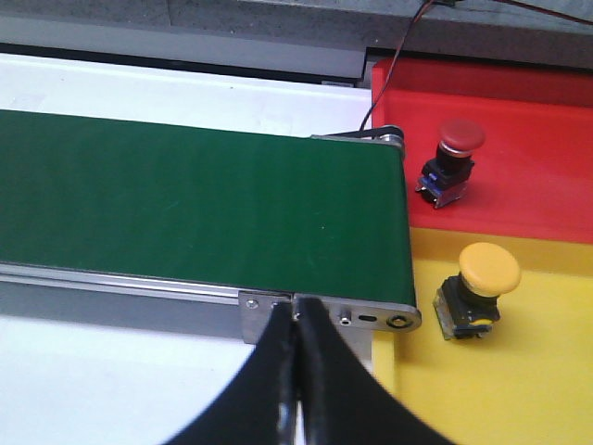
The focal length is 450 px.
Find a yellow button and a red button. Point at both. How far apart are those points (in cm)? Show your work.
Yellow button: pixel (491, 271), depth ≈ 28.6 cm
Red button: pixel (461, 134), depth ≈ 36.9 cm
Gap across the image ≈ 10.0 cm
Depth gap = 36.9 − 28.6 = 8.3 cm
Straight-line distance = √(gap across the image² + depth gap²) = √(10.0² + 8.3²) = 13.0 cm
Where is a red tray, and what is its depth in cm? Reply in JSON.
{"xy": [530, 190], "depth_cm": 43.7}
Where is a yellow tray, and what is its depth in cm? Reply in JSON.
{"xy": [515, 385], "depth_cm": 31.5}
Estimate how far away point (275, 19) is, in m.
0.48
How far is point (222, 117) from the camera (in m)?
0.50
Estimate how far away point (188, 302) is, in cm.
34.2
